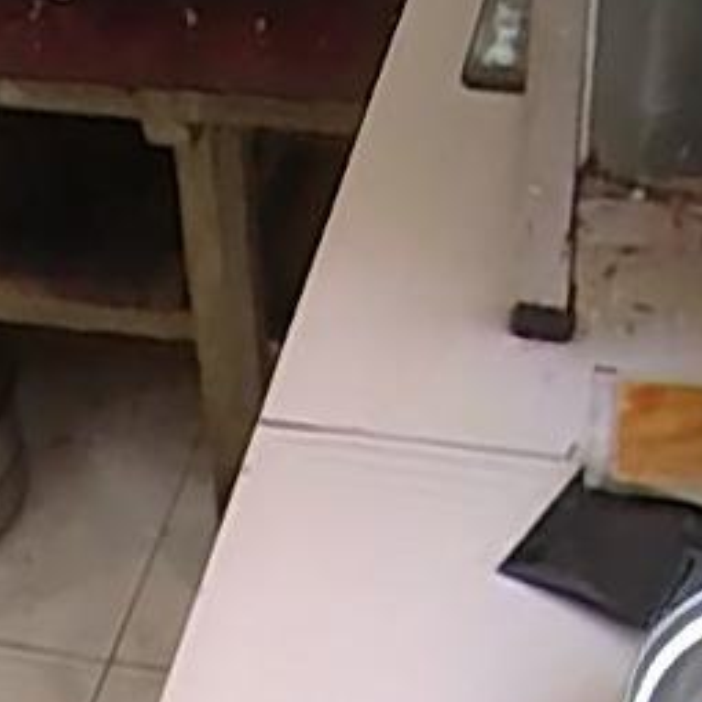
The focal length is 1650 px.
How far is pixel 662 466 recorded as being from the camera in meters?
0.656

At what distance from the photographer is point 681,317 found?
71.8cm

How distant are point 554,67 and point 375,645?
23.4cm

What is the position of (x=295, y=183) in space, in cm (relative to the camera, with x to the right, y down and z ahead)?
(-4.2, -12.8, 125.5)

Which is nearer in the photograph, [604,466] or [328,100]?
[604,466]

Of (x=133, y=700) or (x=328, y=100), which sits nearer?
(x=328, y=100)

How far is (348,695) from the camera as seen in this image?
602mm

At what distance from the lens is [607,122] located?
0.683 m

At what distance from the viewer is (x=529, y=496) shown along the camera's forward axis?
2.090ft

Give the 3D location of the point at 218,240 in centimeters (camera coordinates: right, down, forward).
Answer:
(-10.8, -8.9, 134.2)

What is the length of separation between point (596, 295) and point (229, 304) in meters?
0.690

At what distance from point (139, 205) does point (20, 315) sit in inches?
7.94

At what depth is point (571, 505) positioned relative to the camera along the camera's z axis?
0.642 meters

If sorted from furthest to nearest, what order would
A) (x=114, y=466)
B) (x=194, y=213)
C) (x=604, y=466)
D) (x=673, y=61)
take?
1. (x=114, y=466)
2. (x=194, y=213)
3. (x=673, y=61)
4. (x=604, y=466)

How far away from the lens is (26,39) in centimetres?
124.0

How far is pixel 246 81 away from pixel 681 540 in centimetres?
67.1

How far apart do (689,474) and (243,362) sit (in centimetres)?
78.3

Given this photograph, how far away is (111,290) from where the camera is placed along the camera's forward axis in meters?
1.440

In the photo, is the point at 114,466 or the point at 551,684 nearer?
the point at 551,684

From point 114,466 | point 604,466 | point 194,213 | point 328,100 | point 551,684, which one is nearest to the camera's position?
point 551,684

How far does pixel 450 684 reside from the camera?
60.2 centimetres

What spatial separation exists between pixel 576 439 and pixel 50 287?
85.1 centimetres

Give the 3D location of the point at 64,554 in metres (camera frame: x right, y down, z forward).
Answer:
(-0.272, 0.194, 1.561)
